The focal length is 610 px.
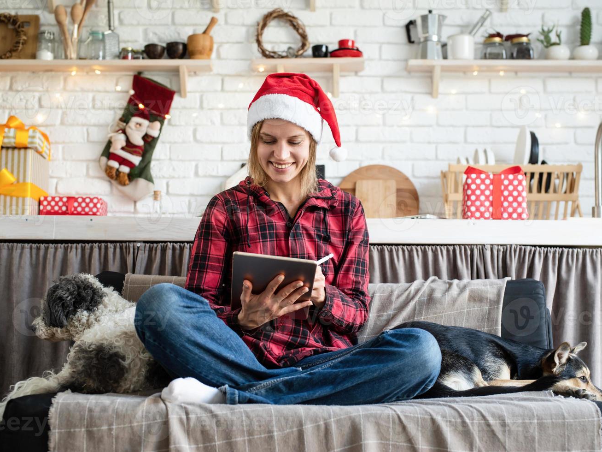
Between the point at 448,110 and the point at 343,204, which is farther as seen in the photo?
the point at 448,110

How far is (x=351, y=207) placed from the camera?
5.60 ft

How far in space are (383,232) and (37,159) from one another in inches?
65.2

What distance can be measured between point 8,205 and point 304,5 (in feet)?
5.47

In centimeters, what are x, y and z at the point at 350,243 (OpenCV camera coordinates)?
(14, 5, 167)

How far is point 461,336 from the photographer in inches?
61.2

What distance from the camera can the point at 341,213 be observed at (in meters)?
1.70

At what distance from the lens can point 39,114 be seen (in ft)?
9.90

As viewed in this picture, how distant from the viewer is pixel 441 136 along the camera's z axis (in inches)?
118

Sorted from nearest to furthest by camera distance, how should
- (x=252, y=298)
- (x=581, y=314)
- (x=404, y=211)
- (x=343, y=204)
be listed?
1. (x=252, y=298)
2. (x=343, y=204)
3. (x=581, y=314)
4. (x=404, y=211)

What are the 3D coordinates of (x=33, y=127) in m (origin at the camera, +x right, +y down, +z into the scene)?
(-1.20, -0.44, 2.76)

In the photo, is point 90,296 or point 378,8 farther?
point 378,8

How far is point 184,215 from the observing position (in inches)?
117

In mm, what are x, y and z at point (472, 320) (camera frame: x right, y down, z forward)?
(506, 279, 1798)

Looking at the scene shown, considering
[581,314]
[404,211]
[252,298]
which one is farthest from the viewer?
[404,211]

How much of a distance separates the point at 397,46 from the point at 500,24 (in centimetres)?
52

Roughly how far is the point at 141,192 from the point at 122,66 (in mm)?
601

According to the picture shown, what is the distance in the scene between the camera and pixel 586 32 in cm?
288

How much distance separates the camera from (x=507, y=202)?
2339 millimetres

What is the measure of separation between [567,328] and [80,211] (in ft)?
6.52

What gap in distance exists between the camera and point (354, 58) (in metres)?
2.83

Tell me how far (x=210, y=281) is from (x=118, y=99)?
1.79 m

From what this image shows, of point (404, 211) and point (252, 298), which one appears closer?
point (252, 298)
